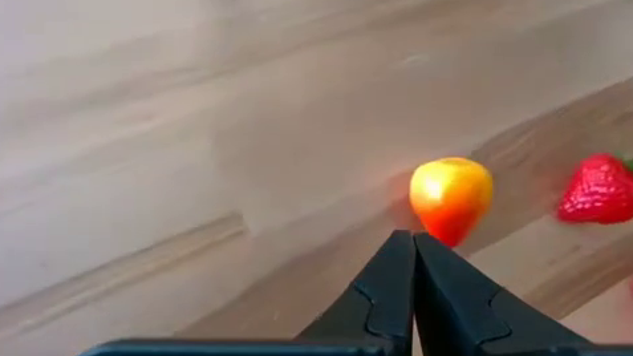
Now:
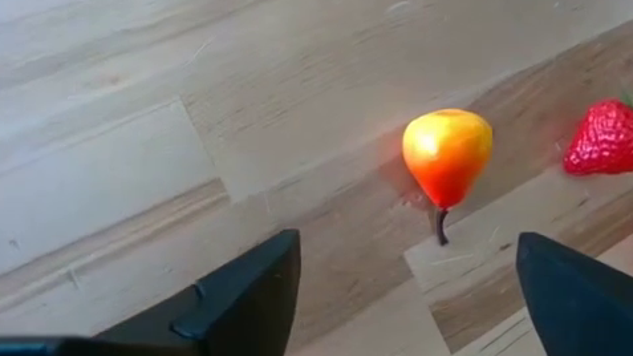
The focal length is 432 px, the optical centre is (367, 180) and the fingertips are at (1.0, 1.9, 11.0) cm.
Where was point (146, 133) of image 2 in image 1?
[174, 168]
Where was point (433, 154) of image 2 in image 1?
[438, 199]
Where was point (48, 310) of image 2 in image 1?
[66, 332]
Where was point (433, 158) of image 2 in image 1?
[438, 203]
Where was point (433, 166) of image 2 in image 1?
[437, 210]
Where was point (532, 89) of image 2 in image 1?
[530, 141]
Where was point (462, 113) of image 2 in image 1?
[466, 162]
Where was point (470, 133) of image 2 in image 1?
[473, 181]
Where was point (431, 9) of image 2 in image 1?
[441, 64]
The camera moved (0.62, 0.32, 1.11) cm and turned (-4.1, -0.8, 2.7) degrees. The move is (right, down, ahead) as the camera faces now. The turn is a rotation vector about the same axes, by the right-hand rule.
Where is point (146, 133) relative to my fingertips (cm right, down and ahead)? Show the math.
Same point in image 1: (174, 168)
Lens distortion: small
Corrected for the turn = (174, 168) rotated by (4.1, 0.8, -2.7) degrees = (179, 146)
Shift in x = 179 − 146 = 33 px
Pixels from centre = 179 − 367 = -188 px
Depth = (focal length × move right − pixels from centre × move ahead) ÷ shift = (432 × 0.62 − (-188) × 1.11) ÷ 33 = (267.84 − (-208.68)) ÷ 33 = 476.52 ÷ 33 = 14.4 cm
Right of the camera = (x − centre x) × depth ÷ focal length = (146 − 367) × 14.4 ÷ 432 = -7.4 cm
Down from the camera = (y − centre y) × depth ÷ focal length = (133 − 180) × 14.4 ÷ 432 = -1.6 cm
From the fingertips = (right, down, depth) − fingertips = (-7.4, -1.6, 14.4) − (1.0, 1.9, 11.0) = (-8.4, -3.5, 3.4) cm
Would closing now pinch that exact spot? no
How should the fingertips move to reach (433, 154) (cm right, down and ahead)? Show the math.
Same point in image 1: (438, 199)
Lens distortion: small, but there's too little parallax to triangulate reliably
Depth ≈ 15.0 cm
Right of the camera = (x − centre x) × depth ÷ focal length = (433 − 367) × 15.0 ÷ 432 = 2.3 cm
Down from the camera = (y − centre y) × depth ÷ focal length = (154 − 180) × 15.0 ÷ 432 = -0.9 cm
From the fingertips = (right, down, depth) − fingertips = (2.3, -0.9, 15.0) − (1.0, 1.9, 11.0) = (1.3, -2.8, 4.0) cm
Would closing now pinch that exact spot? no
